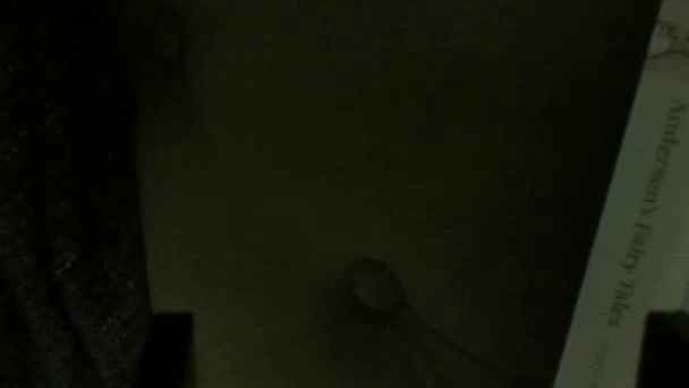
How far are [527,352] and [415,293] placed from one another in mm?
43

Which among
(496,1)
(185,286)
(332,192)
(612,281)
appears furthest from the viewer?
(185,286)

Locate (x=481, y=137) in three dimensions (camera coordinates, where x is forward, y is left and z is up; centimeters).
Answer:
(27.4, -4.3, 1.8)

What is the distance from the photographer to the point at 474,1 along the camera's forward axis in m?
0.268

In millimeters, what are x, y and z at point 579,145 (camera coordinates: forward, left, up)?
(263, -71, 14)

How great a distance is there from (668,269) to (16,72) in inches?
8.31

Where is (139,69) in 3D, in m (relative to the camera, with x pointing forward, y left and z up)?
(0.330, 0.082, 0.050)

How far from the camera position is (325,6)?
0.288m

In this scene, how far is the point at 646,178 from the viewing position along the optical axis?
0.751 ft

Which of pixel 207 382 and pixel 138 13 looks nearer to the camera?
pixel 138 13

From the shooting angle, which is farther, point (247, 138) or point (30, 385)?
point (30, 385)

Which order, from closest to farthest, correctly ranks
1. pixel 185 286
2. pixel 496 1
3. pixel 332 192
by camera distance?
pixel 496 1, pixel 332 192, pixel 185 286

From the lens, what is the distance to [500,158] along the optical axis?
273 millimetres

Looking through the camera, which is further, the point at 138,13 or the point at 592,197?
the point at 138,13

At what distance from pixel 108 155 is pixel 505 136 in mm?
153

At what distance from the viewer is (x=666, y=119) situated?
0.225 metres

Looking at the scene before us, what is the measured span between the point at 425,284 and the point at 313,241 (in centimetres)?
4.7

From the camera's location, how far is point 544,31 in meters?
0.261

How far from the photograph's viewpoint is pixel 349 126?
0.965ft

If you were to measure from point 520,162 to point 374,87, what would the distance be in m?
0.055

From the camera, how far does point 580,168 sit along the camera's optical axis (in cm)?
26.4

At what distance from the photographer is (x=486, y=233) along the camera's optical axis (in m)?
0.281

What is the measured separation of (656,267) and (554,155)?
0.173 feet
